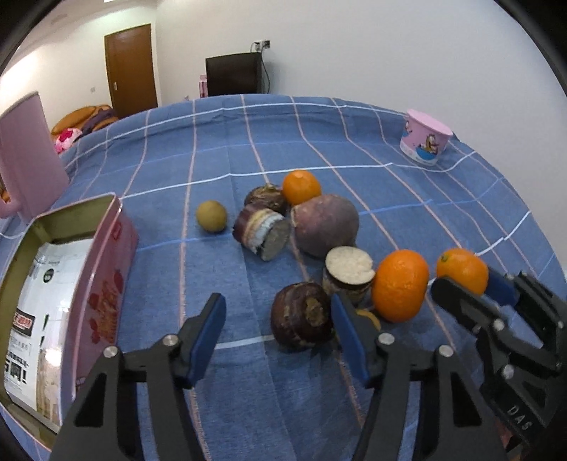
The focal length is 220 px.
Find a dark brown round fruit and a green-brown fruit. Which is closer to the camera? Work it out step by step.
Dark brown round fruit: at (300, 321), depth ≈ 10.4 cm
Green-brown fruit: at (211, 213), depth ≈ 16.7 cm
Comparison: 10.4 < 16.7
Closer: dark brown round fruit
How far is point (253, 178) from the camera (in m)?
0.239
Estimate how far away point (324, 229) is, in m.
0.137
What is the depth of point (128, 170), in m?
0.259
